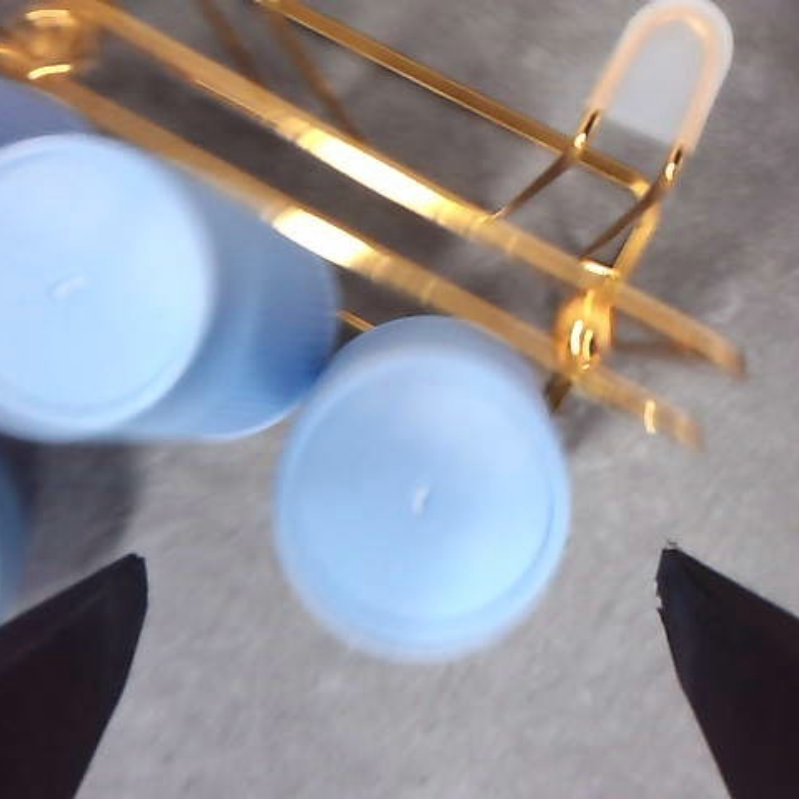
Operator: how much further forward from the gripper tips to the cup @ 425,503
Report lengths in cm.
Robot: Roughly 2 centimeters ahead of the tips.
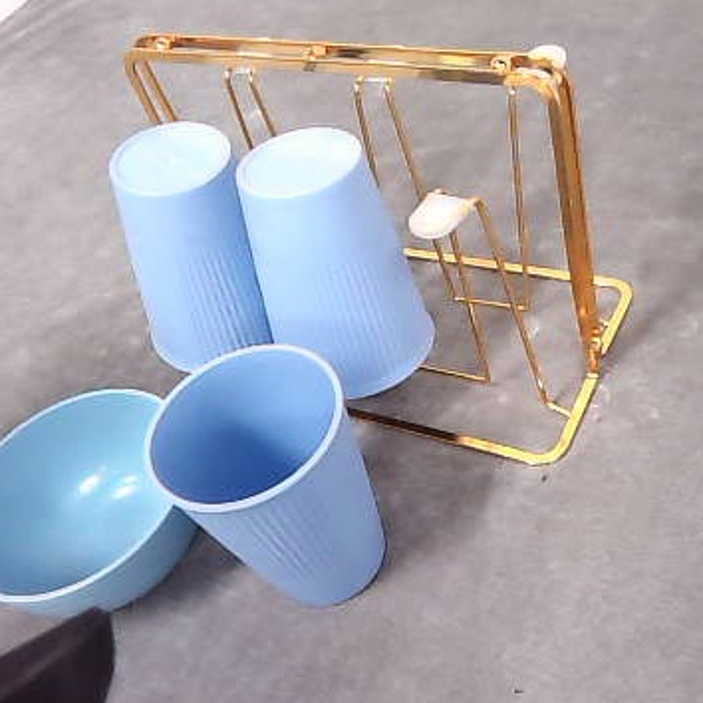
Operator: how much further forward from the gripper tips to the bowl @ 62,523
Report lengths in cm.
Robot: Roughly 31 centimeters ahead of the tips.
